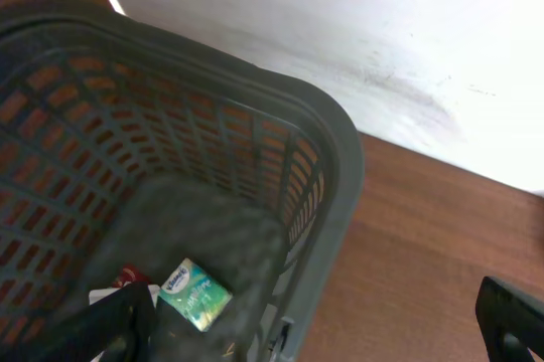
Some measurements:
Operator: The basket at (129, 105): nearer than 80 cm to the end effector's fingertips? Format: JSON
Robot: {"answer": true}
